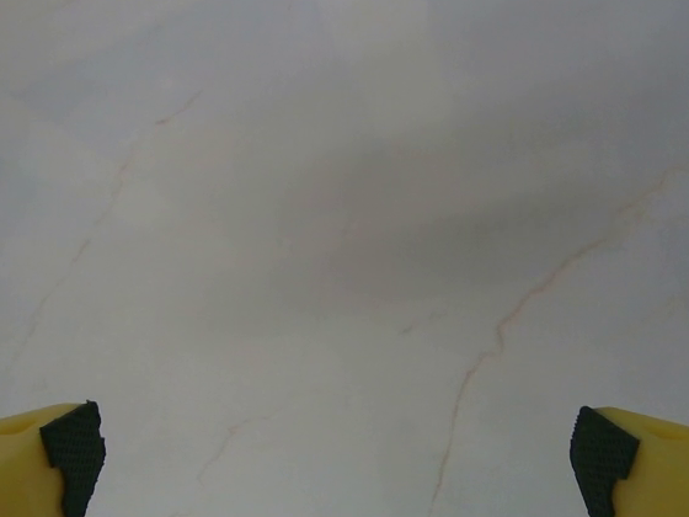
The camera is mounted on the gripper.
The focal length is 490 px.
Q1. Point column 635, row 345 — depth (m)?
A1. 0.201 m.

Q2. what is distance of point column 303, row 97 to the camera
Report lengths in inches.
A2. 11.6 in.

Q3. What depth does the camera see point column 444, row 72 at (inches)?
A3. 10.6 in.

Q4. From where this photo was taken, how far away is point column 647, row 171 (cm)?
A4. 22.1 cm.

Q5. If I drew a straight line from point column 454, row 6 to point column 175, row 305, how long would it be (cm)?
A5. 23.7 cm.

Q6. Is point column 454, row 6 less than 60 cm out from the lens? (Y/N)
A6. Y.

